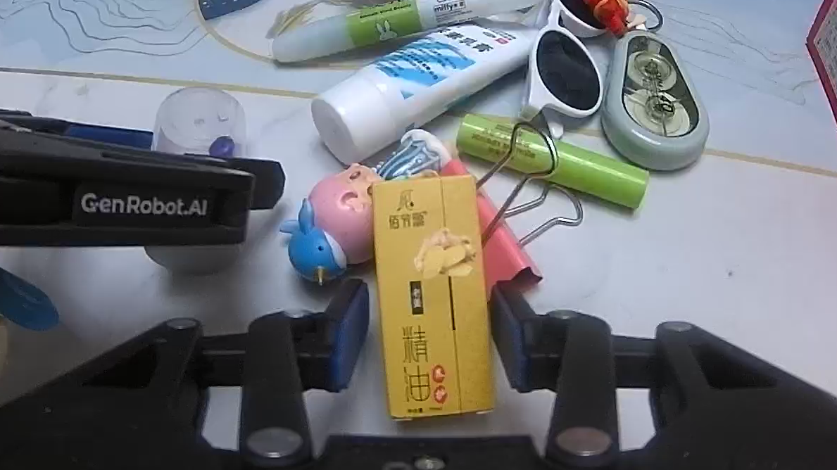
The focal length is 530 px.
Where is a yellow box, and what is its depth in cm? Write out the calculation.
Position in the image: (428, 230)
Opposite edges: (420, 178), (443, 414)
Size in pixels = sqrt((443 - 420)^2 + (414 - 178)^2) = 237 px
Real size: about 6.6 cm
Distance = focal length * real size / size in pixels = 530 * 6.6 / 237 = 14.8 cm
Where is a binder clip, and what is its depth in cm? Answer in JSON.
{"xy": [510, 265], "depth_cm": 17.4}
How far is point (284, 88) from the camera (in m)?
0.26
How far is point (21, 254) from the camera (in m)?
0.20
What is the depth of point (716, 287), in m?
0.19
